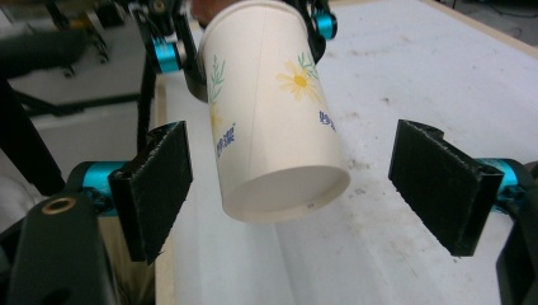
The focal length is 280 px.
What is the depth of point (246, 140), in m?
0.104
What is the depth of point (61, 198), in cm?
6.8
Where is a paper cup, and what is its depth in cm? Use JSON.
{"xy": [283, 169], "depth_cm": 9.6}
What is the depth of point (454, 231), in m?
0.073
